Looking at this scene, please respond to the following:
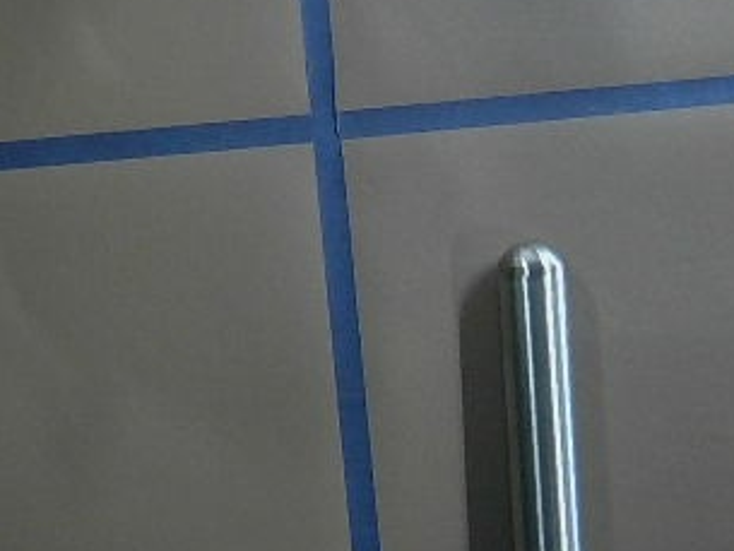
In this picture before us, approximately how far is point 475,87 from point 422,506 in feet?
0.473

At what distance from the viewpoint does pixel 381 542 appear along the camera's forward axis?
1.256 feet

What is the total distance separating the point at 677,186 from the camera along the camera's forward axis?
39.0cm

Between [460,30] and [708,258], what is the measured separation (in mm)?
116

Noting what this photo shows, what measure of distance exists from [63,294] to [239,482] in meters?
0.087

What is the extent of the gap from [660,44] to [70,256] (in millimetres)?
214

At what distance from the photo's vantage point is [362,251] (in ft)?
1.254

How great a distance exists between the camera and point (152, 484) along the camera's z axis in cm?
37.7

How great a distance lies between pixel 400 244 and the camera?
1.257 feet

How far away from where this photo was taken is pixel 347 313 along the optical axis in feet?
1.253

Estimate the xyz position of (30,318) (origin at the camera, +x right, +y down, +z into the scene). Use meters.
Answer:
(-0.114, 0.015, 0.374)

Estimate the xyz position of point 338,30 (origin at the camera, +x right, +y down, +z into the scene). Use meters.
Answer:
(-0.010, -0.084, 0.382)

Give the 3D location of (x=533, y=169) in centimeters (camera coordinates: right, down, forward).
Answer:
(5.7, -3.6, 38.7)

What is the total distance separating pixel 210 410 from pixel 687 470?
0.538 feet

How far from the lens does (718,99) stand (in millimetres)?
392

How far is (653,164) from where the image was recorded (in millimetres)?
390

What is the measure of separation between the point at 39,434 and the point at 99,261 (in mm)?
62

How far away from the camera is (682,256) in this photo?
39.0cm
